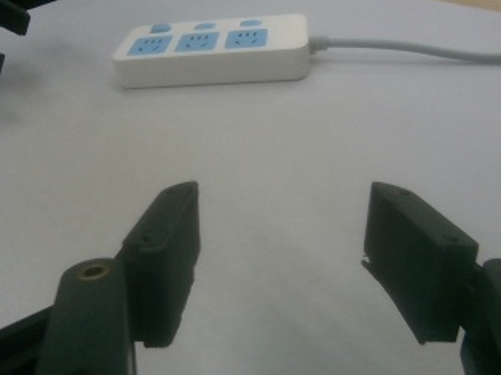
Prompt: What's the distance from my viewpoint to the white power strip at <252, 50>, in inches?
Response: 10.7 inches

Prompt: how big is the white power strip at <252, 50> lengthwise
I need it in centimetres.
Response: 16.0 centimetres

